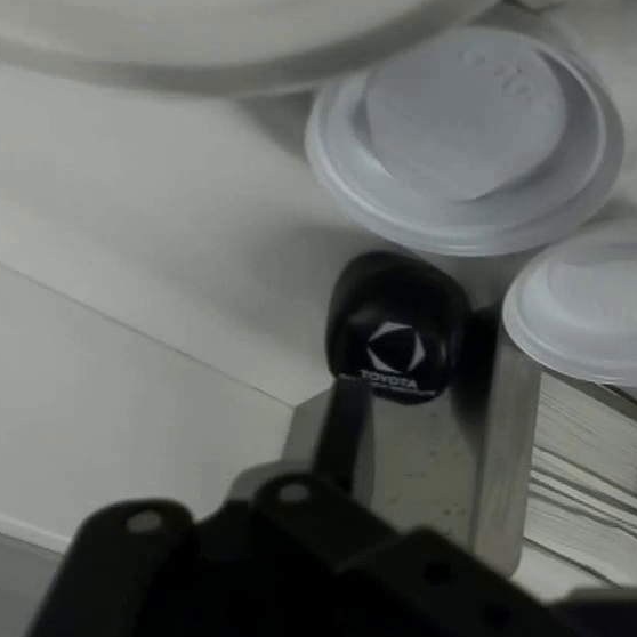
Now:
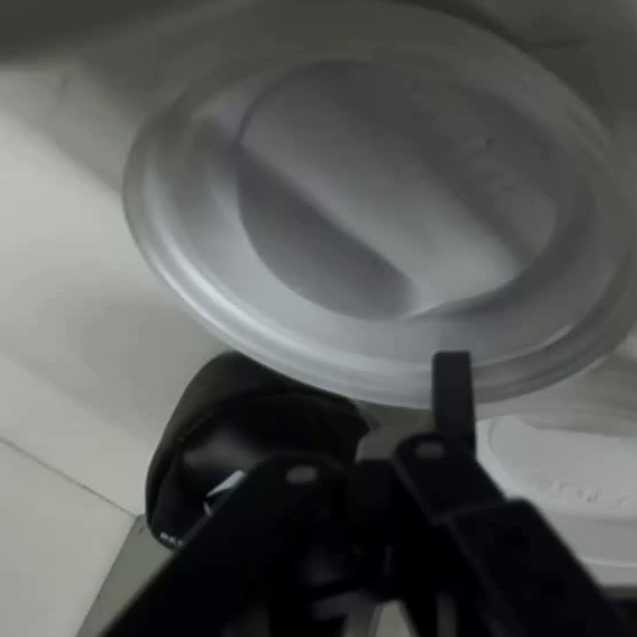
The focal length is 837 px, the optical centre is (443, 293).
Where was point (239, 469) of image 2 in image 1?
[385, 323]
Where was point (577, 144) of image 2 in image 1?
[570, 66]
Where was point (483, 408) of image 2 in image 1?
[535, 259]
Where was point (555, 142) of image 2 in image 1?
[557, 67]
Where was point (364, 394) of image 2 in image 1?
[461, 254]
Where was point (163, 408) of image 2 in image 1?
[314, 306]
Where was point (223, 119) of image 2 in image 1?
[353, 88]
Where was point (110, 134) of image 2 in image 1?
[276, 110]
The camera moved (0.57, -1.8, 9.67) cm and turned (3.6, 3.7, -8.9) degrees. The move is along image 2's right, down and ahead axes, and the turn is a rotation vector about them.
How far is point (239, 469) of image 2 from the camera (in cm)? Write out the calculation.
Same point in image 1: (385, 323)
Lens distortion: small
With the camera's turn undone = (385, 323) rotated by (-3.6, -3.7, 8.9) degrees = (322, 362)
Disparity in y = 362 - 469 = -107 px
Pixels from centre = 362 - 293 = 69 px
Depth = (focal length * move down - pixels from centre * move ahead) / disparity = (837 * (-1.8) - 69 * 9.67) / (-107) = (-1506.6 - 667.23) / (-107) = -2173.83 / (-107) = 20.3 cm
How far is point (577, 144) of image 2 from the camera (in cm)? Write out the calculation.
Same point in image 1: (570, 66)
Lens distortion: small
With the camera's turn undone = (570, 66) rotated by (-3.6, -3.7, 8.9) degrees = (543, 141)
Disparity in x = 543 - 577 = -34 px
Pixels from centre = 543 - 443 = 100 px
Depth = (focal length * move right - pixels from centre * move ahead) / disparity = (837 * 0.57 - 100 * 9.67) / (-34) = (477.09 - 967) / (-34) = -489.91 / (-34) = 14.4 cm
